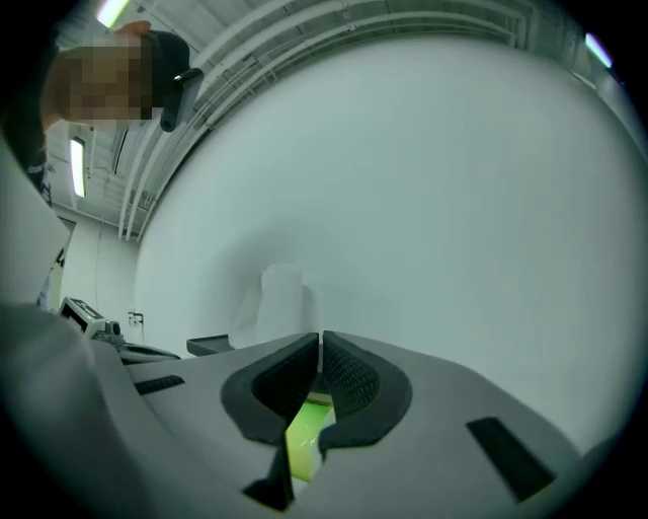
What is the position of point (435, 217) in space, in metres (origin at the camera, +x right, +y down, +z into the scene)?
(0.154, -0.054, 0.177)

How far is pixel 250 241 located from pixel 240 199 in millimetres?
156

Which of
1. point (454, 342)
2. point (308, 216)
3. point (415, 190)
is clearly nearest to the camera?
point (454, 342)

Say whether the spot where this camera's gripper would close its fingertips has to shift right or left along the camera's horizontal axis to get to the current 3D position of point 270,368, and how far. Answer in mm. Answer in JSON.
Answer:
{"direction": "left", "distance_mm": 18}

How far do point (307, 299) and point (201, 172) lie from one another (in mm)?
931

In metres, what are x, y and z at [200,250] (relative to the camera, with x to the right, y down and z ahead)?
(-0.391, -0.021, 0.417)

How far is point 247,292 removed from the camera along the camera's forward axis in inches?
11.17

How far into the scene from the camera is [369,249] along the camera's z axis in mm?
208

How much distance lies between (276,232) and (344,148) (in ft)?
0.709

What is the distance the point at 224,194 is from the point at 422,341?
2.000ft

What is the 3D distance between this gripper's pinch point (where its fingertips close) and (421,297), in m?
0.143

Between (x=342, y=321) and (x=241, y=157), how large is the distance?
0.605 m

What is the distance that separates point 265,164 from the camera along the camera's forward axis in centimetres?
36.7

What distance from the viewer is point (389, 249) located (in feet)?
0.644

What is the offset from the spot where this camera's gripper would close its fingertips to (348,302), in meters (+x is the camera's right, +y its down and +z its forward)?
(0.043, 0.009, 0.097)

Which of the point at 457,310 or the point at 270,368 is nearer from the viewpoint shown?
the point at 270,368

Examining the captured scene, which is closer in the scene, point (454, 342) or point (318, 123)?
point (454, 342)

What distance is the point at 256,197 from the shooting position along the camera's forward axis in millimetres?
344

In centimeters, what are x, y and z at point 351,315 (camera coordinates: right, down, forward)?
(4.0, 7.9, 19.8)

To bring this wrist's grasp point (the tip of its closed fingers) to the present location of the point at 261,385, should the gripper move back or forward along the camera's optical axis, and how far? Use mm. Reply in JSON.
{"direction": "back", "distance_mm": 50}

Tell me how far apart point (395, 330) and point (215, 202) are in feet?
2.000

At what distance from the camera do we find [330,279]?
222mm

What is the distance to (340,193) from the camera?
247 millimetres

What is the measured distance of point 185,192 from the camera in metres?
0.718

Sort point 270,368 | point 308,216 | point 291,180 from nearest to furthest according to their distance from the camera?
point 270,368, point 308,216, point 291,180

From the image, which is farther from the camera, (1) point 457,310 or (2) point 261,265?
(2) point 261,265

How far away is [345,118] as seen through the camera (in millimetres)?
291
